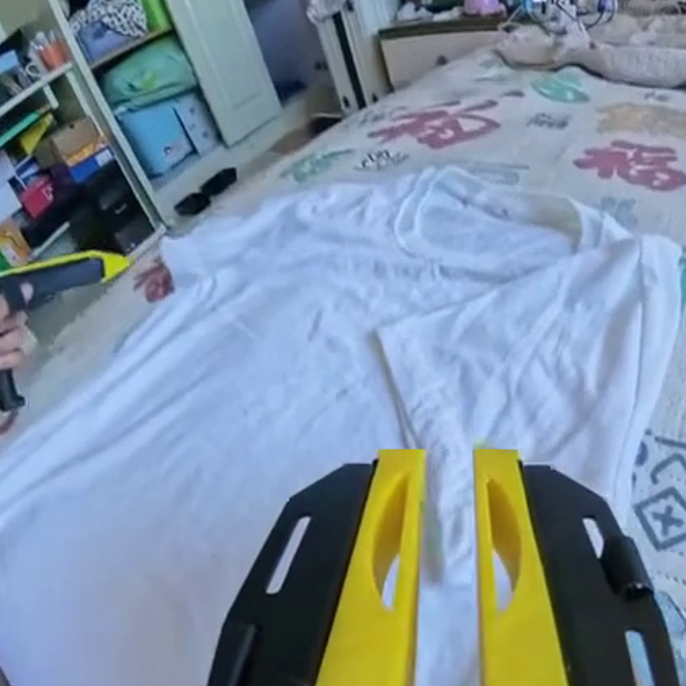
* **the surface at (x=485, y=314) distance to camera:** 31.6 cm
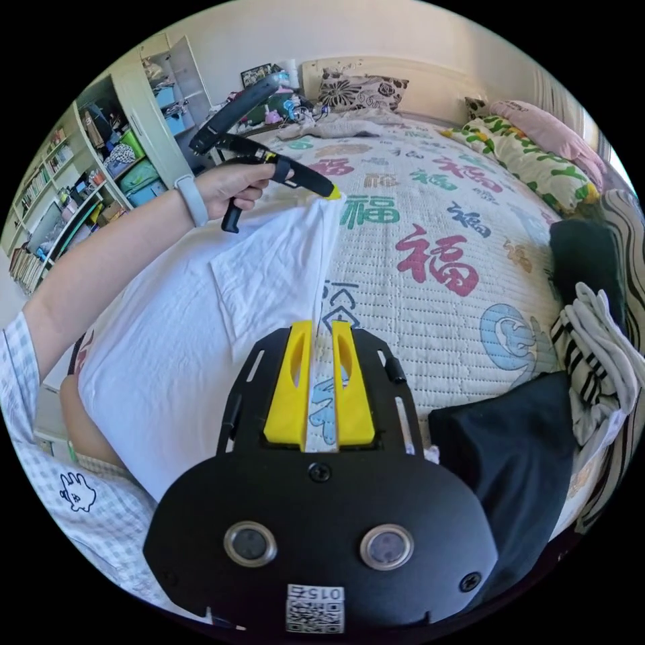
* **the surface at (x=389, y=422) distance to camera:** 6.2 cm
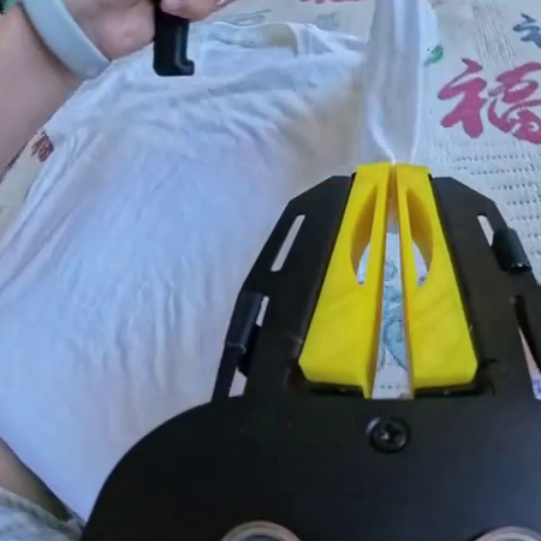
* **the surface at (x=464, y=241) distance to camera:** 7.4 cm
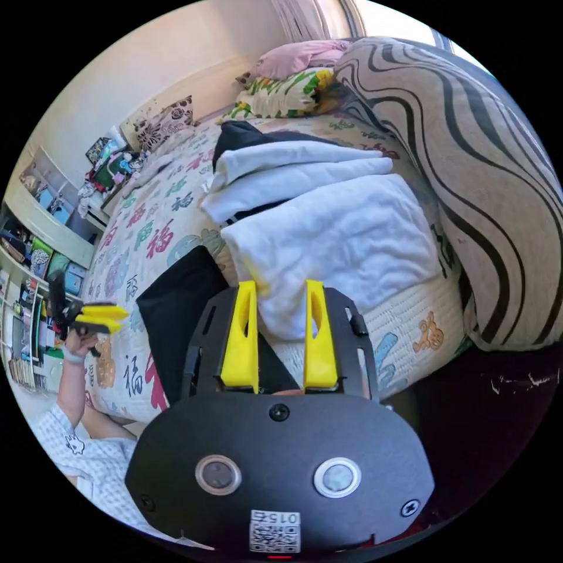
* **the surface at (x=256, y=420) distance to camera:** 4.2 cm
